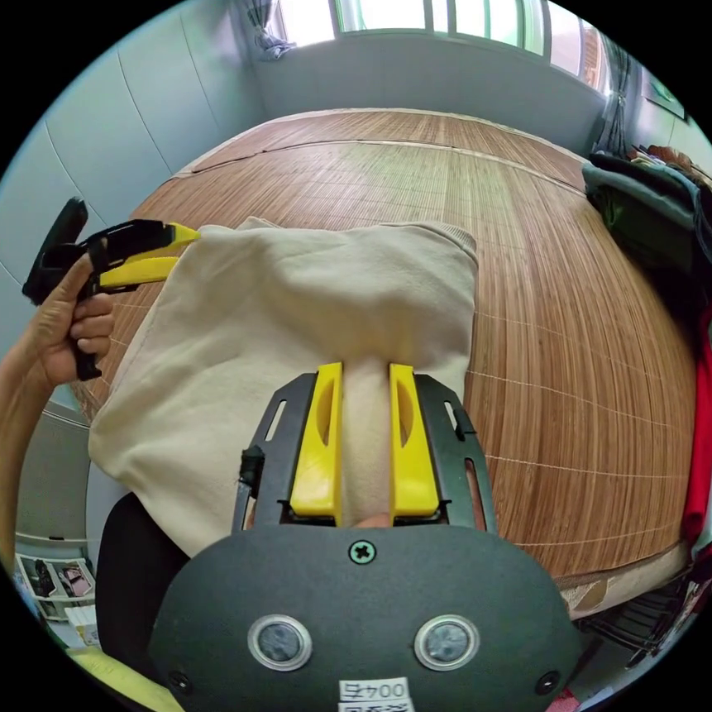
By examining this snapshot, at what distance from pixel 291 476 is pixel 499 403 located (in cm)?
18.1

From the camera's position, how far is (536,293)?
0.222 metres

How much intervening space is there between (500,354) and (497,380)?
2.8 centimetres

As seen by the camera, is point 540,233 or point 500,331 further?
point 540,233

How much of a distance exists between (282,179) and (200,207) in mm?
205

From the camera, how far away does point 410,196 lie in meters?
0.314

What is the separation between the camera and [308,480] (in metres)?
0.064

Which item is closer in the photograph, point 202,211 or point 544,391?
point 544,391

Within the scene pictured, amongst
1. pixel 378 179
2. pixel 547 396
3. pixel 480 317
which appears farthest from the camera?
pixel 378 179

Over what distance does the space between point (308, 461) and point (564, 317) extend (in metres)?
0.306

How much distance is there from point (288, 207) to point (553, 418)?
0.446 metres

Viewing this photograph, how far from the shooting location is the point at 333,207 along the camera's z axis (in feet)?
1.015

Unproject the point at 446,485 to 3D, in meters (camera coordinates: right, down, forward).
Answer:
(0.028, 0.039, 0.060)

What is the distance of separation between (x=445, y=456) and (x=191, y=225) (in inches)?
22.14

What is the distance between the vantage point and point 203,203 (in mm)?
404

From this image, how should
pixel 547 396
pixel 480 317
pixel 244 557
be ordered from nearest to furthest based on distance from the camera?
1. pixel 244 557
2. pixel 547 396
3. pixel 480 317

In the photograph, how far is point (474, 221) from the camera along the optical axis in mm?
285

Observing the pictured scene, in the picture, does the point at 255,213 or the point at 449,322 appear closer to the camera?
the point at 449,322

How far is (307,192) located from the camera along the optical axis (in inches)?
13.52

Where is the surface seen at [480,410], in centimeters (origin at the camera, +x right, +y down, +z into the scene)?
(10.6, 4.5, 17.4)

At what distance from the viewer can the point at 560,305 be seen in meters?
0.212

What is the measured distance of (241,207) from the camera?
0.351m

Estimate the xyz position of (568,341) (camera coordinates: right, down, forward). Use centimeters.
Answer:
(23.6, -2.2, 19.1)
